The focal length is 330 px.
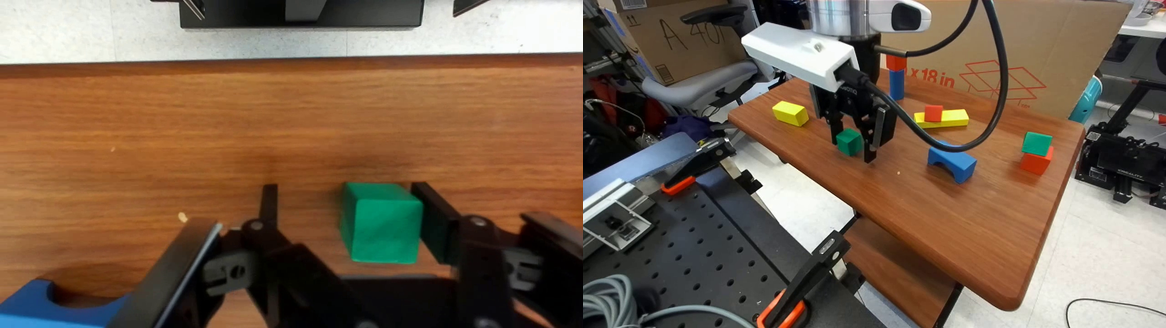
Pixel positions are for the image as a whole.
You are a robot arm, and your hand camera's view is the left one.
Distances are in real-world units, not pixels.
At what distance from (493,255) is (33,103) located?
8.01 inches

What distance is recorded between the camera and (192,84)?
16.4 cm

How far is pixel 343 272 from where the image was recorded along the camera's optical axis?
0.186 meters

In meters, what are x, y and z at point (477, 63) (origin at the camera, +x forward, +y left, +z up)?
(0.169, -0.094, 0.051)

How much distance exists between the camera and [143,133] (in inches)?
6.62

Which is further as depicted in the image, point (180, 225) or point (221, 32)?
point (221, 32)

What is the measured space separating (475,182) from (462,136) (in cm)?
2.6

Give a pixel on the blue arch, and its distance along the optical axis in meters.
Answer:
[50,311], 0.157 meters

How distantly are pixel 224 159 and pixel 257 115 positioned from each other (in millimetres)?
29

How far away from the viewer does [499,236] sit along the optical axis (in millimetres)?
121

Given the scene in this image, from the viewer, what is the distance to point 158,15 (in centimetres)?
89.0

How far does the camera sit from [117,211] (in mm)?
175

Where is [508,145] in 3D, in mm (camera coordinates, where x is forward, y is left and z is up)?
(174, -113, 10)

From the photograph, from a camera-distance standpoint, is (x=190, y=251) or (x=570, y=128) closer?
(x=190, y=251)

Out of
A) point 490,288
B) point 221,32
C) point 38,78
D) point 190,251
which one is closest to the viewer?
point 490,288

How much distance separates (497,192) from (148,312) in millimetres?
176

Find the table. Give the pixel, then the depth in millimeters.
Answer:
(292, 114), 169 millimeters

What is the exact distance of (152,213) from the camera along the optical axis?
17.6 centimetres

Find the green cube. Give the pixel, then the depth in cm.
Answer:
[387,225], 15.0 cm

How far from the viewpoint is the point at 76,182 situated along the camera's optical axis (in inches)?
6.76
